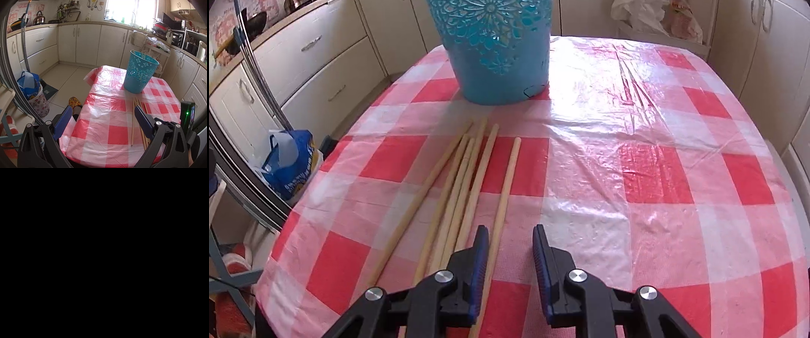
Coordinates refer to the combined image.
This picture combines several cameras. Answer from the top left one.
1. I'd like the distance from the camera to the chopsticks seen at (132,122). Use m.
0.216 meters, roughly.
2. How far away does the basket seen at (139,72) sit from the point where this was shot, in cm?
Maybe 26.7 centimeters.
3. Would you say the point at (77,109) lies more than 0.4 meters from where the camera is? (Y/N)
Y
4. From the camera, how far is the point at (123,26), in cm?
Depth: 85.0 centimeters.
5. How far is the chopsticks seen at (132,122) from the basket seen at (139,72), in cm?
~17.6 centimeters
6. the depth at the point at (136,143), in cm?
15.8 centimeters, roughly.
